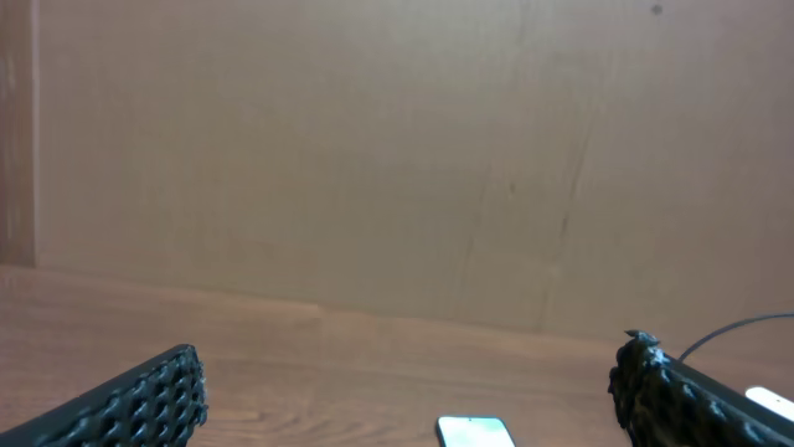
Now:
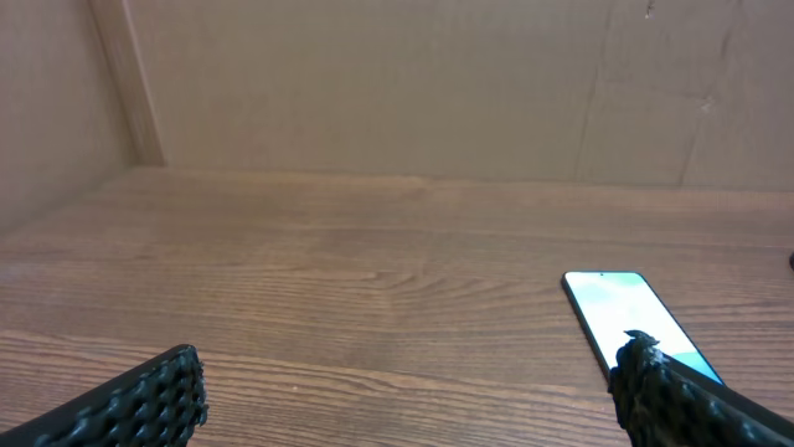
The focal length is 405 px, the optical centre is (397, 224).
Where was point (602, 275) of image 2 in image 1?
[470, 420]
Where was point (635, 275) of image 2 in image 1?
[498, 420]
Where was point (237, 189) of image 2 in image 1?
[118, 303]
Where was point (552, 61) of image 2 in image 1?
[439, 219]
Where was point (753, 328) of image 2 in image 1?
out of view
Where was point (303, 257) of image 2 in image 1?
hidden
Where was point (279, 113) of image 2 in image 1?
[182, 230]
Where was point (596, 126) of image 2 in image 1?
[472, 275]
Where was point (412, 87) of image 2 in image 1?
[318, 224]
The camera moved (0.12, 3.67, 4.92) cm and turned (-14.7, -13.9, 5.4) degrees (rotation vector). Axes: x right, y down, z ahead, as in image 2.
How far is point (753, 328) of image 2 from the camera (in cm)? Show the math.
Same point in image 1: out of view, so can't triangulate
Depth ≈ 33.3 cm
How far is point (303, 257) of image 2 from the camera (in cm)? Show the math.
Same point in image 1: hidden, so can't triangulate
Depth ≈ 44.1 cm
